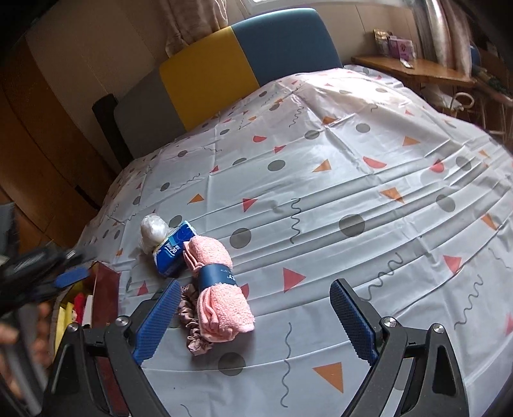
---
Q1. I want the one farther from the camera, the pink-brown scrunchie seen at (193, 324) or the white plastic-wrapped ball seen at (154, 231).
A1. white plastic-wrapped ball

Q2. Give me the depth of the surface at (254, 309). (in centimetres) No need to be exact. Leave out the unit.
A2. 19

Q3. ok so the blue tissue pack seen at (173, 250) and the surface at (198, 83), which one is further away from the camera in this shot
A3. surface at (198, 83)

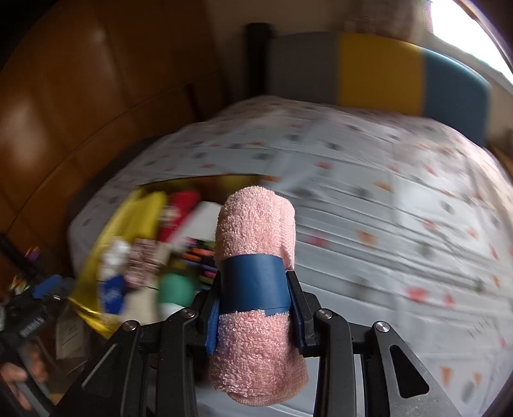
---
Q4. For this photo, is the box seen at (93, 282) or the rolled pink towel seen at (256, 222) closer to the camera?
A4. rolled pink towel

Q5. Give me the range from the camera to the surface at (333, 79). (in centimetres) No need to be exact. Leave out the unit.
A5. 64

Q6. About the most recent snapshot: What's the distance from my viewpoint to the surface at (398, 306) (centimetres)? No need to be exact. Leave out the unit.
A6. 17

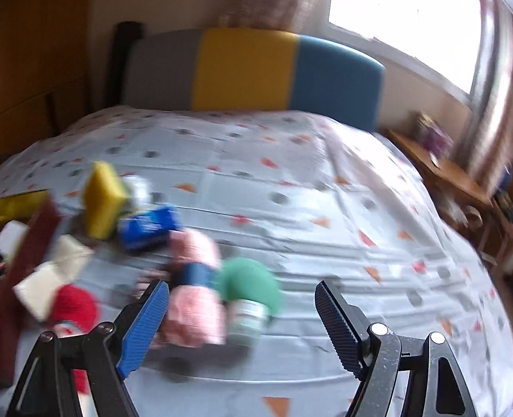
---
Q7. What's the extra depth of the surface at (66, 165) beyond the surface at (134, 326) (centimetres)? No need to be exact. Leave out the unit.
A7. 31

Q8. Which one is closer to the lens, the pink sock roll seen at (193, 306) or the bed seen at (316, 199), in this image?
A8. pink sock roll

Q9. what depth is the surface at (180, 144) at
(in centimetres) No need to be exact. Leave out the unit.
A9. 49

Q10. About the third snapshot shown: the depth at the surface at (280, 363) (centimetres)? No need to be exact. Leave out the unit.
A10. 17

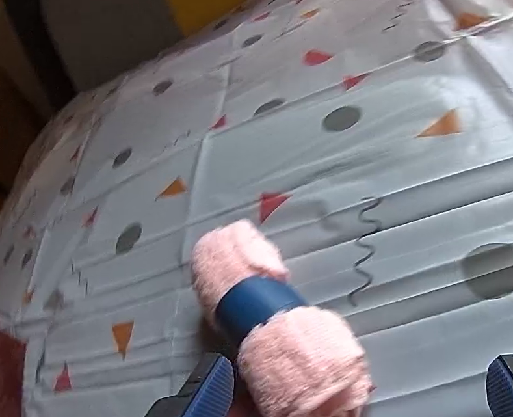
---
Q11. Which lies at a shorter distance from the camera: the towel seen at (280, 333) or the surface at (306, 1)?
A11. towel seen at (280, 333)

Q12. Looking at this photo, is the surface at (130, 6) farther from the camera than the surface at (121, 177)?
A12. yes

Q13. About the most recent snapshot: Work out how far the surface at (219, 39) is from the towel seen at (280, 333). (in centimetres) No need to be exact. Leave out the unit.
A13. 51

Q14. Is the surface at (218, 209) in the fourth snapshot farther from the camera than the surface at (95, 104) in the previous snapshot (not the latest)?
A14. no

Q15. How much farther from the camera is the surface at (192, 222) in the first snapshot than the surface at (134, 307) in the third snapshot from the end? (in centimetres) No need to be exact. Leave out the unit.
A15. 12

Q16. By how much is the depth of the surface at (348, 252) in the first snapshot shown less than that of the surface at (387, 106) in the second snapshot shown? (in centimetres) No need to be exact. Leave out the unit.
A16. 38

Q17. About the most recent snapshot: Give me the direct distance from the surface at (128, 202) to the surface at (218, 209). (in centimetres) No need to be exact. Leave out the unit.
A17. 13

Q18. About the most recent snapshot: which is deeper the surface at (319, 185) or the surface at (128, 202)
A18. surface at (128, 202)

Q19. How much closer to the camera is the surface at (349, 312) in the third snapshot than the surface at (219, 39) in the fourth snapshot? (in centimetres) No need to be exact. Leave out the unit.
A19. 48

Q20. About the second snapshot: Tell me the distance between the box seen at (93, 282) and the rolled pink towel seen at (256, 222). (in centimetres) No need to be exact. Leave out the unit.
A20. 33

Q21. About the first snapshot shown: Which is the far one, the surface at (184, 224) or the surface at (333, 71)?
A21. surface at (333, 71)

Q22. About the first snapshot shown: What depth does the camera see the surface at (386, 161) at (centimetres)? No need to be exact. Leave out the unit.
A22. 23

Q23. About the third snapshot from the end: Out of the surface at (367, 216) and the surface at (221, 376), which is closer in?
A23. surface at (221, 376)

